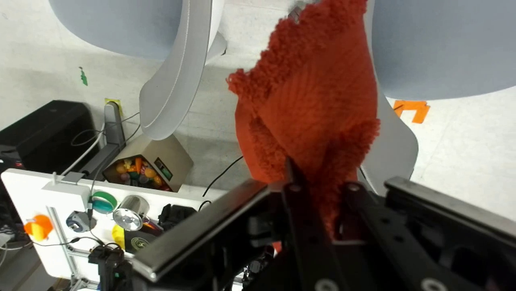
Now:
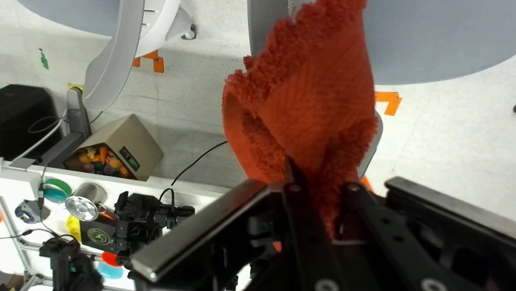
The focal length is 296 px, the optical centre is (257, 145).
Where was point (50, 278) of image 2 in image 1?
[94, 282]
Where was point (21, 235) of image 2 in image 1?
[69, 242]
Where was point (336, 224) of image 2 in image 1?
on the gripper
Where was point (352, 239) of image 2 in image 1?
on the gripper
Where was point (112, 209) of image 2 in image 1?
[155, 220]
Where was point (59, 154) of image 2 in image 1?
[98, 166]
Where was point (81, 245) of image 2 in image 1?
[125, 253]
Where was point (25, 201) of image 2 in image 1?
[75, 212]
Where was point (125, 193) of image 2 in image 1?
[168, 206]
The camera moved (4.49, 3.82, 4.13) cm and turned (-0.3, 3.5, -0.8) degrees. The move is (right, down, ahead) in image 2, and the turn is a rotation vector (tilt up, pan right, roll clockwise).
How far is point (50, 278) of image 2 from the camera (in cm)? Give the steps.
Match in image 1: (94, 282)
Lens distortion: small
Corrected for the turn = (94, 282) rotated by (0.3, -3.5, 0.8) degrees = (68, 283)
Parallax in x = 68 - 50 = 18 px
Pixels from centre = 68 - 257 = -189 px
Depth = (focal length · move right - pixels from centre · move ahead) / parallax = (296 · 4.49 - (-189) · 4.13) / 18 = (1329.04 - (-780.57)) / 18 = 2109.61 / 18 = 117.2 cm
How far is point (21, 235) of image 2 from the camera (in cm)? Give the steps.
Match in image 1: (69, 242)
Lens distortion: small
Corrected for the turn = (69, 242) rotated by (0.3, -3.5, 0.8) degrees = (42, 241)
Parallax in x = 42 - 21 = 21 px
Pixels from centre = 42 - 257 = -215 px
Depth = (focal length · move right - pixels from centre · move ahead) / parallax = (296 · 4.49 - (-215) · 4.13) / 21 = (1329.04 - (-887.95)) / 21 = 2216.99 / 21 = 105.6 cm
